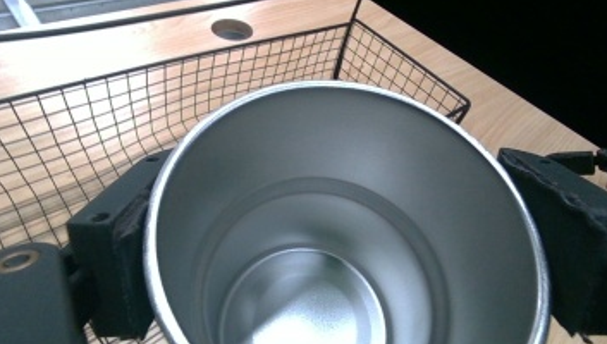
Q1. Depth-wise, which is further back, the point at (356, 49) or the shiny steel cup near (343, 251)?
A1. the point at (356, 49)

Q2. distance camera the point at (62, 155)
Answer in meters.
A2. about 0.294 meters

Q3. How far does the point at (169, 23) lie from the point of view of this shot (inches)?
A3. about 17.4 inches

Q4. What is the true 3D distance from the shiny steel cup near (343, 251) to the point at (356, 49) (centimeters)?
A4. about 40.2 centimeters

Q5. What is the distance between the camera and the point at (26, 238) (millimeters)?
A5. about 246 millimeters

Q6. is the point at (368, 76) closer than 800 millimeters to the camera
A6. yes

